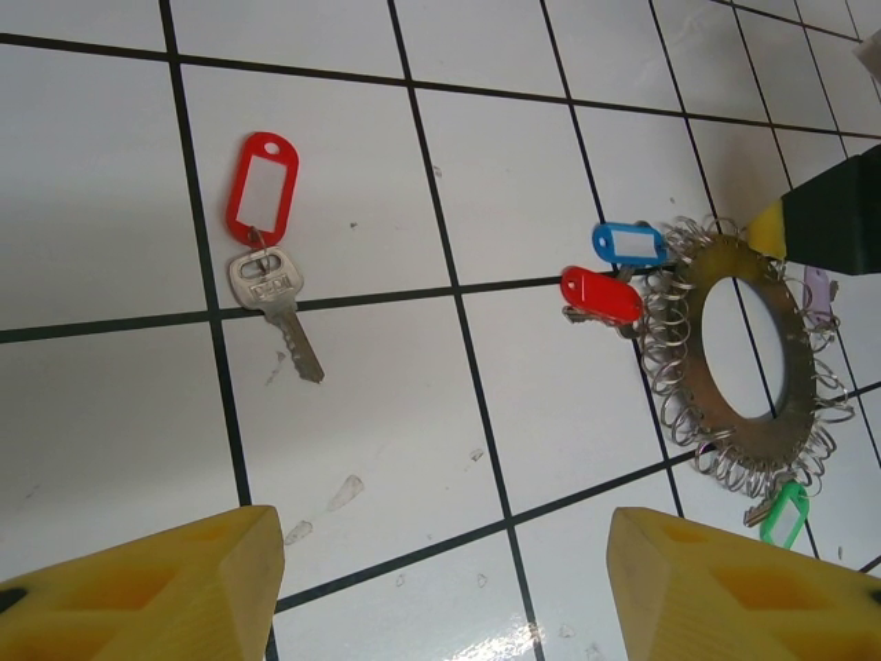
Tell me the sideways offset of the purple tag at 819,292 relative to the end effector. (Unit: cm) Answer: For the purple tag at 819,292: 26.3 cm to the right.
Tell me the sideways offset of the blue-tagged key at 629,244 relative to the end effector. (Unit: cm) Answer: For the blue-tagged key at 629,244: 10.1 cm to the right.
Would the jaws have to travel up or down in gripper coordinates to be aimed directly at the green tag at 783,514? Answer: For pointing at the green tag at 783,514, the required vertical shift in the tool frame is down.
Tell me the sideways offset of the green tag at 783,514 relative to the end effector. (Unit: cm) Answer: For the green tag at 783,514: 19.2 cm to the right.
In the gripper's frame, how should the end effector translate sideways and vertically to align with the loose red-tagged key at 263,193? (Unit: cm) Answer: The in-plane displacement from the gripper axis to the loose red-tagged key at 263,193 amounts to 6.8 cm to the left and 2.8 cm up.
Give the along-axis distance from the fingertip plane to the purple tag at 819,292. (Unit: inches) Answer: The purple tag at 819,292 is 11.1 in ahead.
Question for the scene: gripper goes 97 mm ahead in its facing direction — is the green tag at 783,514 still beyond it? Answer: Yes
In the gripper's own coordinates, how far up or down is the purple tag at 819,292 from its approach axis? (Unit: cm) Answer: For the arm to point straight at the purple tag at 819,292, its up/down shift in the end effector's frame is 6.9 cm down.
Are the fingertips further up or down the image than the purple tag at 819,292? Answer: In the image, the fingertips appear further down.
